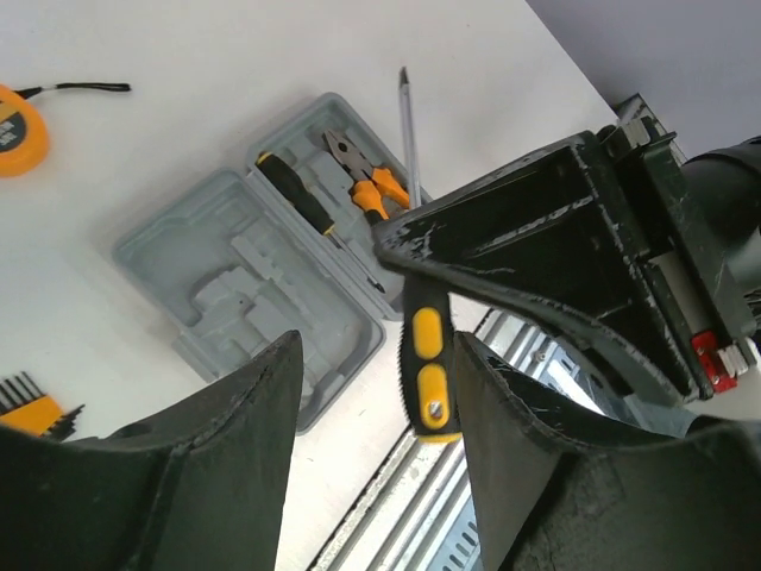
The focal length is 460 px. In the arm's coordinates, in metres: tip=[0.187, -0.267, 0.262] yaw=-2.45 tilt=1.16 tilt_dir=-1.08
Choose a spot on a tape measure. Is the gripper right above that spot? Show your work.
Tape measure: at (25, 142)
Going straight down, the gripper lands at: (249, 376)
Gap right in the image ≈ -0.168 m
Gap up in the image ≈ 0.158 m
Image right, in the arm's axes = (cos(yaw), sin(yaw)) = (cos(-2.45), sin(-2.45)) = (-0.770, -0.638)
Image up, in the arm's axes = (-sin(yaw), cos(yaw)) = (0.638, -0.770)
Move = gap right × image right + gap up × image up = -0.168 × (-0.770, -0.638) + 0.158 × (0.638, -0.770) = (0.230, -0.014) m
Goal = tip + move = (0.187, -0.267) + (0.230, -0.014) = (0.417, -0.281) m
Distance to move = √(0.230² + (-0.014)²) = 0.230 m
Lined up (within 0.02 m)? 0.230 ≥ 0.02, so no
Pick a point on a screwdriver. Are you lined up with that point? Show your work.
Screwdriver: at (274, 167)
Going straight down, the gripper lands at: (249, 376)
Gap right in the image ≈ 0.006 m
Gap up in the image ≈ 0.173 m
Image right, in the arm's axes = (cos(yaw), sin(yaw)) = (cos(-2.45), sin(-2.45)) = (-0.770, -0.638)
Image up, in the arm's axes = (-sin(yaw), cos(yaw)) = (0.638, -0.770)
Move = gap right × image right + gap up × image up = 0.006 × (-0.770, -0.638) + 0.173 × (0.638, -0.770) = (0.106, -0.137) m
Goal = tip + move = (0.187, -0.267) + (0.106, -0.137) = (0.293, -0.404) m
Distance to move = √(0.106² + (-0.137)²) = 0.173 m
Lined up (within 0.02 m)? 0.173 ≥ 0.02, so no
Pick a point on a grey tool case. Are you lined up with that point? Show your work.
Grey tool case: at (239, 270)
Going straight down, the gripper lands at: (249, 376)
Gap right in the image ≈ -0.016 m
Gap up in the image ≈ 0.083 m
Image right, in the arm's axes = (cos(yaw), sin(yaw)) = (cos(-2.45), sin(-2.45)) = (-0.770, -0.638)
Image up, in the arm's axes = (-sin(yaw), cos(yaw)) = (0.638, -0.770)
Move = gap right × image right + gap up × image up = -0.016 × (-0.770, -0.638) + 0.083 × (0.638, -0.770) = (0.065, -0.054) m
Goal = tip + move = (0.187, -0.267) + (0.065, -0.054) = (0.252, -0.321) m
Distance to move = √(0.065² + (-0.054)²) = 0.085 m
Lined up (within 0.02 m)? 0.085 ≥ 0.02, so no
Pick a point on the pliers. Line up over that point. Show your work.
Pliers: at (376, 183)
Going straight down, the gripper lands at: (249, 376)
Gap right in the image ≈ 0.101 m
Gap up in the image ≈ 0.179 m
Image right, in the arm's axes = (cos(yaw), sin(yaw)) = (cos(-2.45), sin(-2.45)) = (-0.770, -0.638)
Image up, in the arm's axes = (-sin(yaw), cos(yaw)) = (0.638, -0.770)
Move = gap right × image right + gap up × image up = 0.101 × (-0.770, -0.638) + 0.179 × (0.638, -0.770) = (0.036, -0.202) m
Goal = tip + move = (0.187, -0.267) + (0.036, -0.202) = (0.223, -0.469) m
Distance to move = √(0.036² + (-0.202)²) = 0.205 m
Lined up before moving (within 0.02 m)? 0.205 ≥ 0.02, so no
